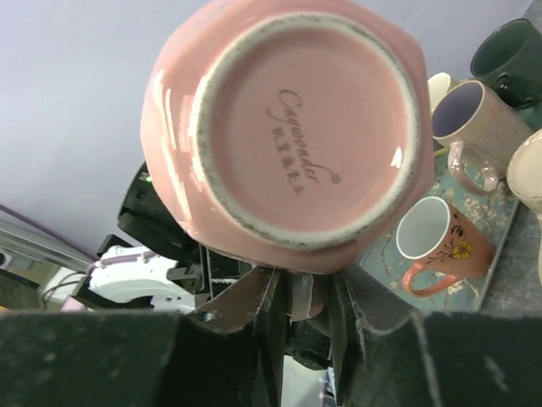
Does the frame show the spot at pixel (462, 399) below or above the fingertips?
below
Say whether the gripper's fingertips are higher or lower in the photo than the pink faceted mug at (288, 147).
lower
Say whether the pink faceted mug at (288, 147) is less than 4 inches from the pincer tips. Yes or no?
yes
